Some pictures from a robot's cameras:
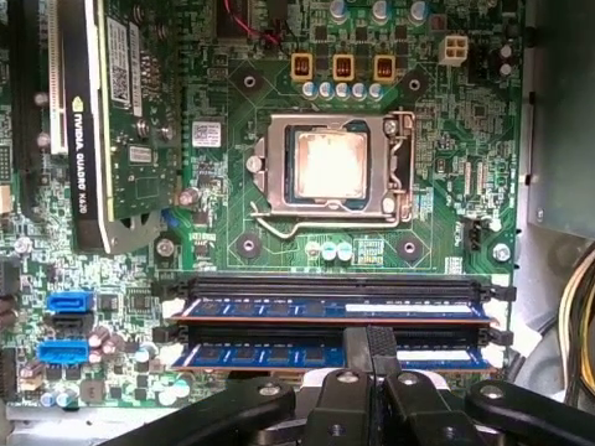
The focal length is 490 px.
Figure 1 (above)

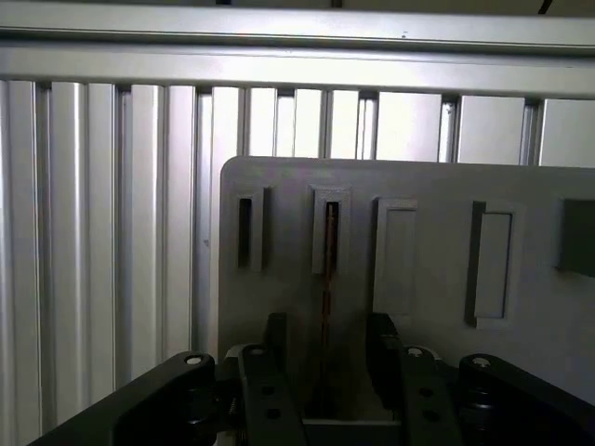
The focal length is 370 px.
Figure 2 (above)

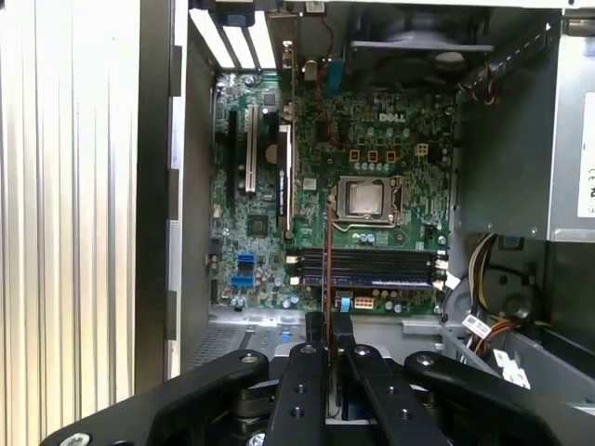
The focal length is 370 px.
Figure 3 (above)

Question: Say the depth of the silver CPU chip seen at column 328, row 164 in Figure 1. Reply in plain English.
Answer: About 8.7 in.

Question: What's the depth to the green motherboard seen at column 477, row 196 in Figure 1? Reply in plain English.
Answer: 8.8 in or so.

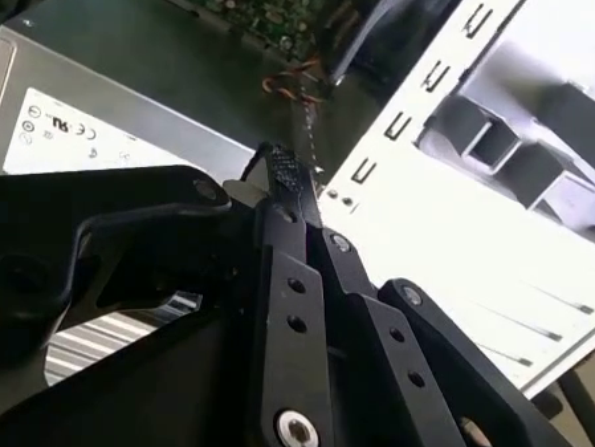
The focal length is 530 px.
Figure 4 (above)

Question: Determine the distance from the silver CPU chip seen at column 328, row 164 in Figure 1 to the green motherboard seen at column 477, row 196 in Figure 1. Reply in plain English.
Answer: I get 2.8 in.

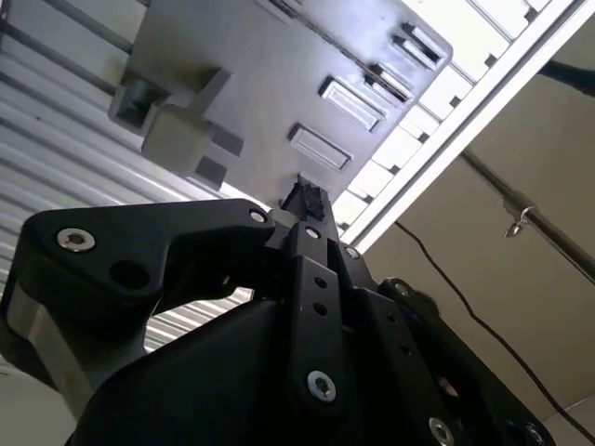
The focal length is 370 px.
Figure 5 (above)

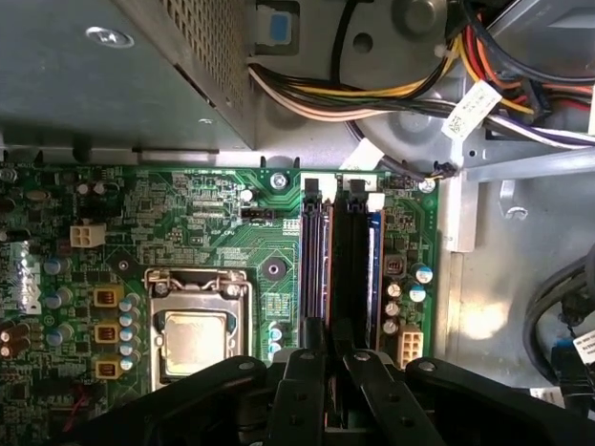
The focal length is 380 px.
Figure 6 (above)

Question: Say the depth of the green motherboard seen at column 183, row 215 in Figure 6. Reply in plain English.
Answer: Roughly 7.3 in.

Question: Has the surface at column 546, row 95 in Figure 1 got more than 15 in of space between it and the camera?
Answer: No.

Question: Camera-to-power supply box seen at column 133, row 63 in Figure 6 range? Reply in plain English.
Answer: About 2.6 in from the camera.

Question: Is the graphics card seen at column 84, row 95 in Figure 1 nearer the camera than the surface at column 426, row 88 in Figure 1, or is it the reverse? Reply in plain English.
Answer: Should be the graphics card seen at column 84, row 95 in Figure 1.

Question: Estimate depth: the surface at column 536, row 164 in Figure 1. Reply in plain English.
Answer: The surface at column 536, row 164 in Figure 1 sits about 8.8 in away.

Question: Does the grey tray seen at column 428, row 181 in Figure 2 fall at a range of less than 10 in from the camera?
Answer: Yes.

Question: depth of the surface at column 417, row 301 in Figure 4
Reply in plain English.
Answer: Looks like 4.5 in.

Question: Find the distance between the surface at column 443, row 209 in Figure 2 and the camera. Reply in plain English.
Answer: 6.6 in or so.

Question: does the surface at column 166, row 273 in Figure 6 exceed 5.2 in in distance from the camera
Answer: Yes.

